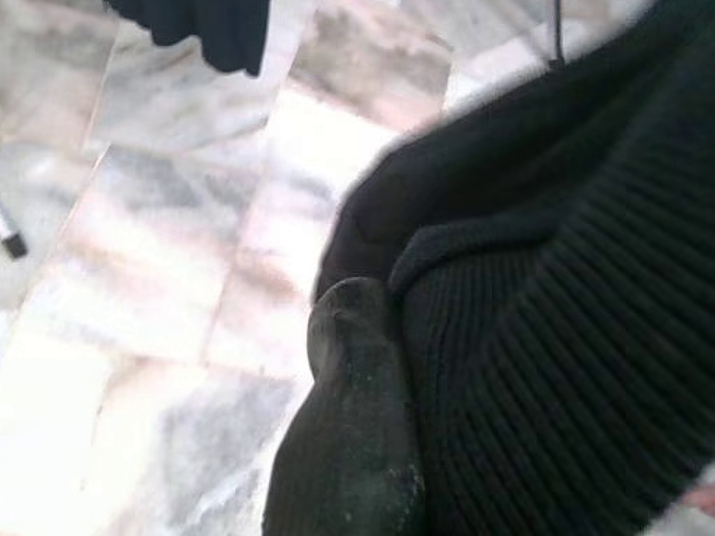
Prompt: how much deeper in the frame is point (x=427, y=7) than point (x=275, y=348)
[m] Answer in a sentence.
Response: Taking point (x=275, y=348) as the reference, point (x=427, y=7) is farther away by 0.437 m.

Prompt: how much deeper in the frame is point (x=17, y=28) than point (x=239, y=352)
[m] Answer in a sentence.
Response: Taking point (x=239, y=352) as the reference, point (x=17, y=28) is farther away by 0.263 m.

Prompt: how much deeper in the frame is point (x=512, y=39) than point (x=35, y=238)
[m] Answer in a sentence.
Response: Taking point (x=35, y=238) as the reference, point (x=512, y=39) is farther away by 0.377 m.

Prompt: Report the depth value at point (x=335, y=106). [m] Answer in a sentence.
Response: Along the camera's viewing axis, point (x=335, y=106) is 1.046 m out.

